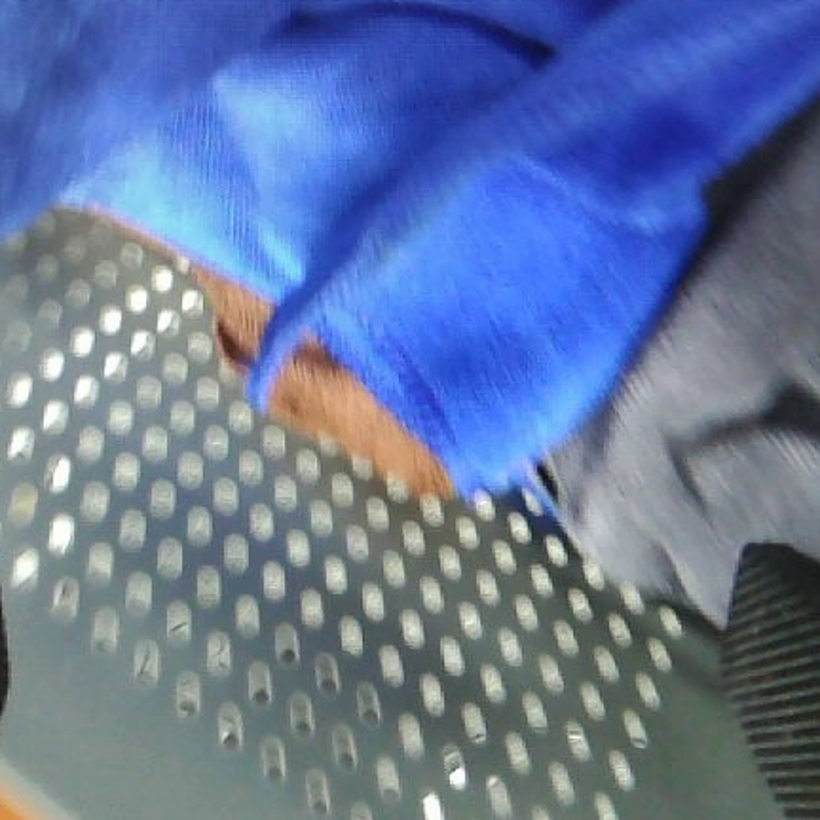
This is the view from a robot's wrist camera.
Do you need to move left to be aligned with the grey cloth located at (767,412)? No.
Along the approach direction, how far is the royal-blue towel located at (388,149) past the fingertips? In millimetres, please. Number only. 66
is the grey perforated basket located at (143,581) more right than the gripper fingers No.
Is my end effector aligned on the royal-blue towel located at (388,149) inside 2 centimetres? No.
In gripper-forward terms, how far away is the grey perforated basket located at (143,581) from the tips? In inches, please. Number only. 2.4
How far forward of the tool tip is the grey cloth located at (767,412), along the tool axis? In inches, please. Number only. 2.1
